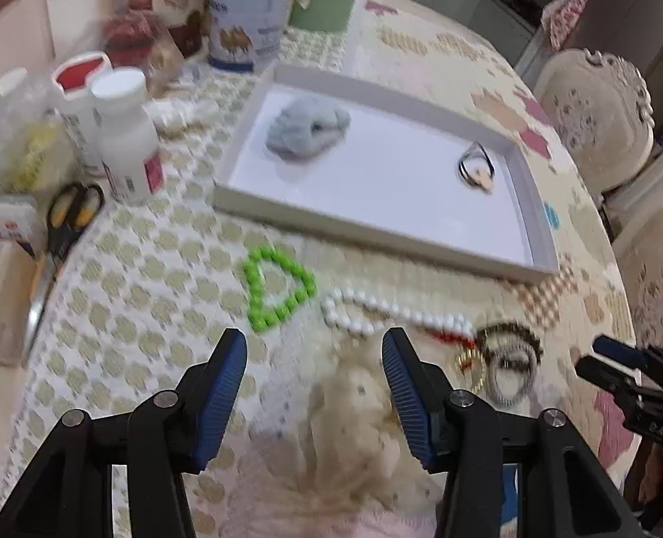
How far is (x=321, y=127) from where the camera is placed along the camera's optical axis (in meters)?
0.290

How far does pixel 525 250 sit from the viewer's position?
327 mm

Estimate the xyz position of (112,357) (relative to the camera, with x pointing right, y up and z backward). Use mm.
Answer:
(-150, -64, -185)

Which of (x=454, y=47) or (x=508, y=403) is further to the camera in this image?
(x=454, y=47)

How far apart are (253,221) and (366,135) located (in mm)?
169

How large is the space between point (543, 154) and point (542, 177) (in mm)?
77

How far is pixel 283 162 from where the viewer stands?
294mm

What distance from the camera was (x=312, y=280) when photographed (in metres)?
0.246

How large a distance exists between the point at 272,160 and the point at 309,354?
179 millimetres

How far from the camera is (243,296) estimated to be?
0.231m

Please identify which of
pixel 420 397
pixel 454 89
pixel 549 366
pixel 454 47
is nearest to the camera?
pixel 420 397

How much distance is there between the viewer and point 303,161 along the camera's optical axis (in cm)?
30.0

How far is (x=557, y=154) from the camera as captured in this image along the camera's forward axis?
0.474 m

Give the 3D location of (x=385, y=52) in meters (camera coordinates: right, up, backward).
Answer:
(0.097, 0.368, -0.469)

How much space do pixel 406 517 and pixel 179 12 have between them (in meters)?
0.565

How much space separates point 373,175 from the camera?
31.3cm

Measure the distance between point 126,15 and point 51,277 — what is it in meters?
0.292

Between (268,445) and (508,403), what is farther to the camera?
(508,403)

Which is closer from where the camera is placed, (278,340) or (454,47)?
(278,340)

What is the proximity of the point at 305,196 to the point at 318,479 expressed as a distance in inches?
8.74

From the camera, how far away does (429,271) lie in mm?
282

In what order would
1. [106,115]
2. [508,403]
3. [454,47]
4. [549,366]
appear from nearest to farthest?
[106,115] → [508,403] → [549,366] → [454,47]

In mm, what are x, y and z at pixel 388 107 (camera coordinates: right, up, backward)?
(72, 198, -367)
